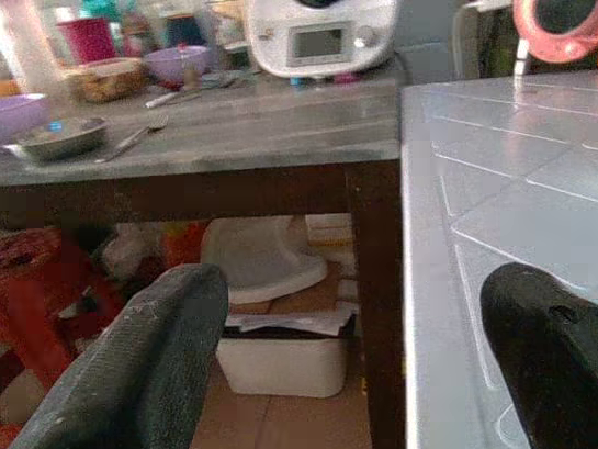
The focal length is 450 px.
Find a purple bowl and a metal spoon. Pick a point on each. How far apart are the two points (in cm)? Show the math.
Purple bowl: pixel (165, 63), depth ~ 91.4 cm
Metal spoon: pixel (162, 121), depth ~ 69.2 cm
Difference across the image ~ 20.6 cm
Depth difference = 91.4 - 69.2 = 22.2 cm
Straight-line distance = sqrt(difference across the image**2 + depth difference**2) = sqrt(20.6**2 + 22.2**2) = 30.3 cm
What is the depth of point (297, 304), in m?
0.934
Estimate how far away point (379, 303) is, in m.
0.624
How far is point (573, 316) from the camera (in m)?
0.074
